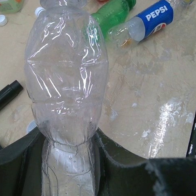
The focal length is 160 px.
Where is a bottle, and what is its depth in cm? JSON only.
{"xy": [66, 73], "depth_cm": 9.3}
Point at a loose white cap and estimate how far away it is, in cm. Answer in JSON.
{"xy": [1, 19], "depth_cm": 47.3}
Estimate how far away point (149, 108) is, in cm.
31.2
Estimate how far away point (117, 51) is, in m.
0.37
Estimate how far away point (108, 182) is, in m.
0.07
